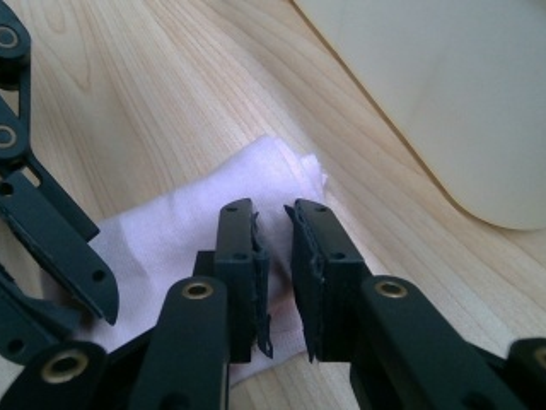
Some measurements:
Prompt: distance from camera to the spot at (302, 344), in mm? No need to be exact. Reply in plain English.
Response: It's 110 millimeters away.

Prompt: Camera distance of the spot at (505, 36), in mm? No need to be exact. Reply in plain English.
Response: Somewhere near 103 millimeters.

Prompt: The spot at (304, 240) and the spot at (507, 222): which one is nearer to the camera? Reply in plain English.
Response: Pretty sure it's the spot at (304, 240).

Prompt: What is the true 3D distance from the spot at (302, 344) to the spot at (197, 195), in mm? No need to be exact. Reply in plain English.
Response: ~54 millimeters

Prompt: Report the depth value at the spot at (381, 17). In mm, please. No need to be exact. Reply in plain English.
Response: Roughly 145 millimeters.

